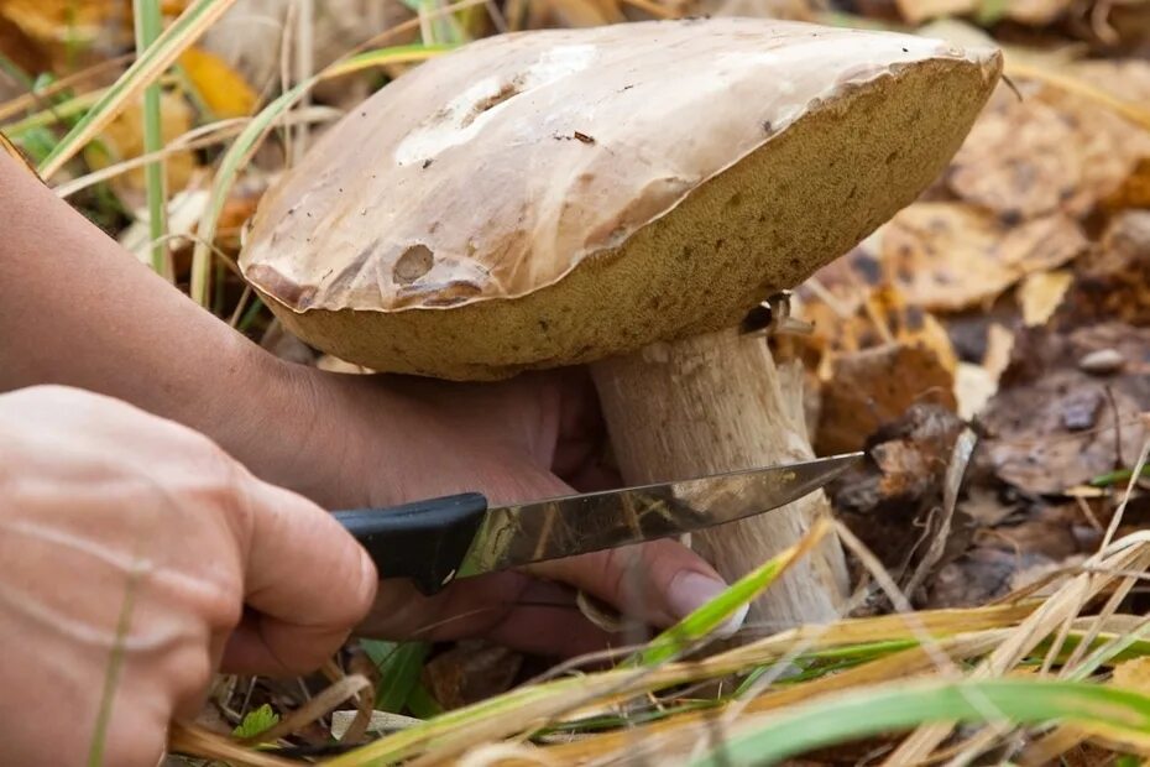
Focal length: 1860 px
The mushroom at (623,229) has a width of 17 centimeters.
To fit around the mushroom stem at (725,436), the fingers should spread 5 centimeters.
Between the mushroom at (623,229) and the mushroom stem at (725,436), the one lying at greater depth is the mushroom stem.
